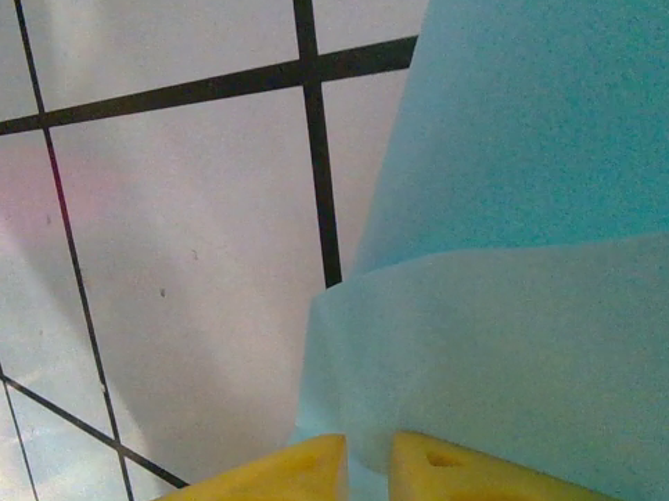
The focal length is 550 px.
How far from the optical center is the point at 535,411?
7.1 cm

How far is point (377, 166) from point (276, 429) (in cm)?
6.3

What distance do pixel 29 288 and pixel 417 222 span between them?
16.3 cm

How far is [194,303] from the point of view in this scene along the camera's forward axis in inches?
4.84

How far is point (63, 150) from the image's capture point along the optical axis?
0.482 feet

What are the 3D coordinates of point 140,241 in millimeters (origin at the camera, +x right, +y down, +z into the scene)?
(-46, -2, 132)

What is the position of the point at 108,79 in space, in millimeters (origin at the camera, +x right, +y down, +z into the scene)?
(-50, -38, 124)

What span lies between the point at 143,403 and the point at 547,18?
13.8 centimetres

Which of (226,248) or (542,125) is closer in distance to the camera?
(542,125)

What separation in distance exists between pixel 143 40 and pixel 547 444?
0.104m

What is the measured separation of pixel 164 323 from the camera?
0.134 meters

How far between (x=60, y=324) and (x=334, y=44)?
0.143 metres

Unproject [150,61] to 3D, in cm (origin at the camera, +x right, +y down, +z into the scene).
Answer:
(-3.7, -3.8, 11.2)

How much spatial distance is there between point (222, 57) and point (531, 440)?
80mm

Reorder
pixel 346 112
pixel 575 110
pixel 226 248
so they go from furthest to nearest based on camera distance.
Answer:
pixel 226 248 → pixel 346 112 → pixel 575 110

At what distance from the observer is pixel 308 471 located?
76mm

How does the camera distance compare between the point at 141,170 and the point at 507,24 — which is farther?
the point at 141,170

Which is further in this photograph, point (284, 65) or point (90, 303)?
point (90, 303)

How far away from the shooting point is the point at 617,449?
6.6 cm

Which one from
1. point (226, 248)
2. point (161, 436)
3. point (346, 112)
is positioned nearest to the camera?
point (346, 112)

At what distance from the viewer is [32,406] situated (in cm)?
22.1

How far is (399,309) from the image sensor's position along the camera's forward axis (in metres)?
0.082

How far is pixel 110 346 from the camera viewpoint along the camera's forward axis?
15.8 centimetres
